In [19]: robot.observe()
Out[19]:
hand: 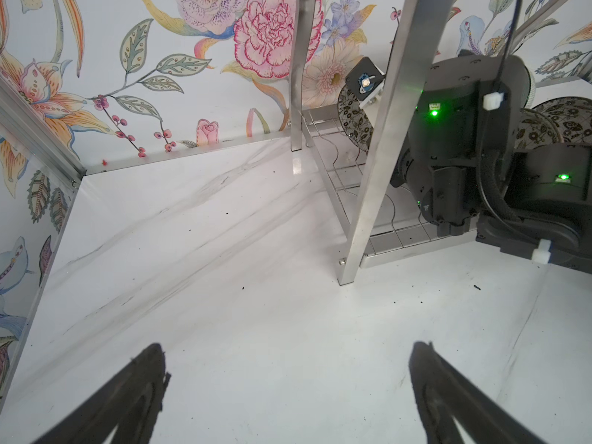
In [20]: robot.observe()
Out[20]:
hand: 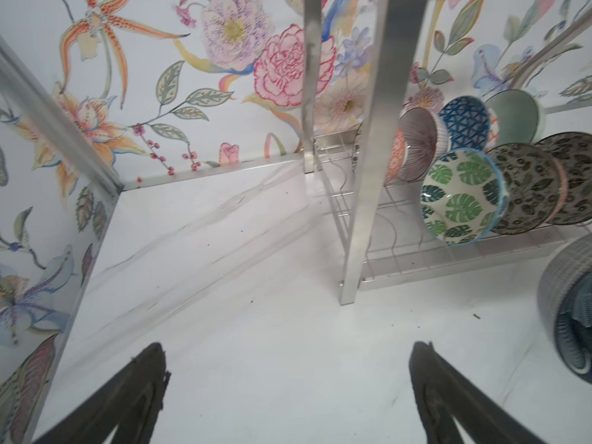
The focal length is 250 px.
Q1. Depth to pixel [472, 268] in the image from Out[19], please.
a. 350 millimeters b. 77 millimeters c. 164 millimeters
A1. a. 350 millimeters

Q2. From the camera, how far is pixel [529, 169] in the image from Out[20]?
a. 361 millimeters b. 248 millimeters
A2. a. 361 millimeters

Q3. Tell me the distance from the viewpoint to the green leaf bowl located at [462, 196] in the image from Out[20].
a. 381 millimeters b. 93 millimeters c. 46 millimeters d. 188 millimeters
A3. a. 381 millimeters

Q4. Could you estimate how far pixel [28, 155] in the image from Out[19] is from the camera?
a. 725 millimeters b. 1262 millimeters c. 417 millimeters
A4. c. 417 millimeters

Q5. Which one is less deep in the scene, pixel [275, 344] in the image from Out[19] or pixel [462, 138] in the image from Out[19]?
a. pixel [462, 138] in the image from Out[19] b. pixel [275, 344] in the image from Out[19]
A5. a. pixel [462, 138] in the image from Out[19]

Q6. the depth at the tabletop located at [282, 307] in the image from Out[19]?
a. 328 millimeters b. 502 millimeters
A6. a. 328 millimeters

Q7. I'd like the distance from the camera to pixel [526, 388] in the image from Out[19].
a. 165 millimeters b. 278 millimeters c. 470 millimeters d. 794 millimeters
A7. b. 278 millimeters

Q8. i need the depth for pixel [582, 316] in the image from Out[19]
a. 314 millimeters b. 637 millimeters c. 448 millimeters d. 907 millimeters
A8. a. 314 millimeters

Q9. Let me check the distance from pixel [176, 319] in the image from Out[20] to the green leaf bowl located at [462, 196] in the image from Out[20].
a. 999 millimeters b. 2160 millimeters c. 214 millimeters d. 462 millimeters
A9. d. 462 millimeters

